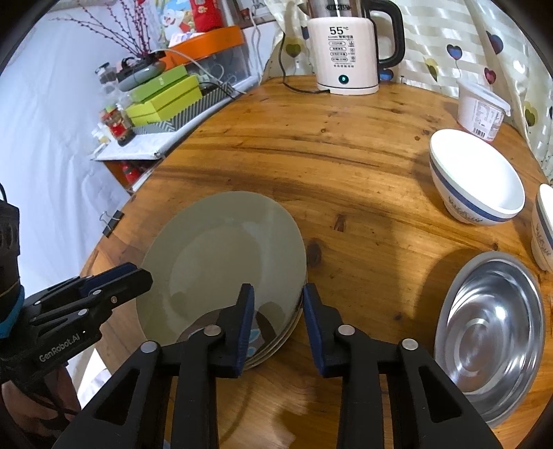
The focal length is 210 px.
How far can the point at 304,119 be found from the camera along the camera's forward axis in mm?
311

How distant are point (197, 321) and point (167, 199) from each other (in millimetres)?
197

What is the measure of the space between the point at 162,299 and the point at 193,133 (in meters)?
0.358

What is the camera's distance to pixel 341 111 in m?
0.308

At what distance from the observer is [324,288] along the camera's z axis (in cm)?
15.7

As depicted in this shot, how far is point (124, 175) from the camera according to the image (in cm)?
85.6

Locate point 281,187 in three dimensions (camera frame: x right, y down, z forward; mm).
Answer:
(6, -51, 228)

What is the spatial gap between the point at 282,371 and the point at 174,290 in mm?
109

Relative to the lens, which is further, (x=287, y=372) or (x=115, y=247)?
(x=115, y=247)

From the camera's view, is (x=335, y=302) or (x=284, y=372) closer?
(x=284, y=372)

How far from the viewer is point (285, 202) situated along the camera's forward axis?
0.703 feet

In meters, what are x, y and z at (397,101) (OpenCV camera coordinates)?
(0.246, -0.269, 0.314)

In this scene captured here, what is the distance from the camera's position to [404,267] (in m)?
0.149

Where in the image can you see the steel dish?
(491, 335)

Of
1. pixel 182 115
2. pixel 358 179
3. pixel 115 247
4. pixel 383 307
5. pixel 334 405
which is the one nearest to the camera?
pixel 334 405

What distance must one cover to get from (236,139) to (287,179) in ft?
0.476

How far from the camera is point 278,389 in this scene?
12.1 centimetres

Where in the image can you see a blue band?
(468,205)

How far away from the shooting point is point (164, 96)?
39.2cm
